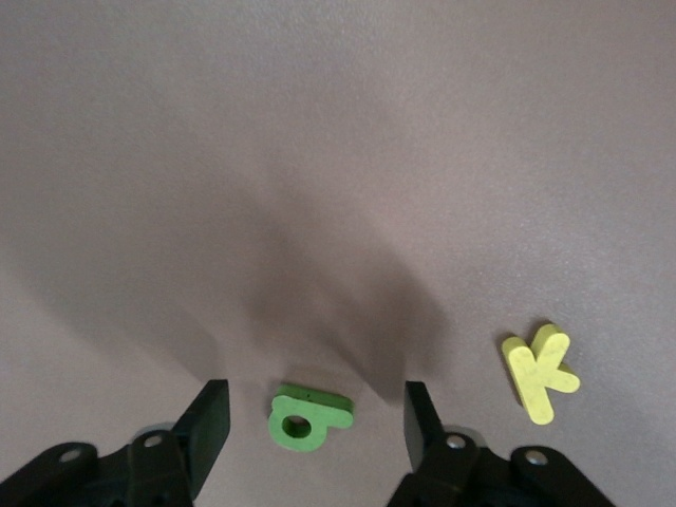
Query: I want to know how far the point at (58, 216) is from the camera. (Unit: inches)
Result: The depth is 6.2 in.
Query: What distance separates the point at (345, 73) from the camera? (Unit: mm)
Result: Maybe 135 mm.
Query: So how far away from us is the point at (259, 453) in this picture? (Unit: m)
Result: That's 0.175 m.
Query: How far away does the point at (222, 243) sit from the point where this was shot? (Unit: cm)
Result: It's roughly 15.4 cm from the lens.
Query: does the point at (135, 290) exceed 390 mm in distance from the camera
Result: no
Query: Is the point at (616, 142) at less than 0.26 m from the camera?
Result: yes
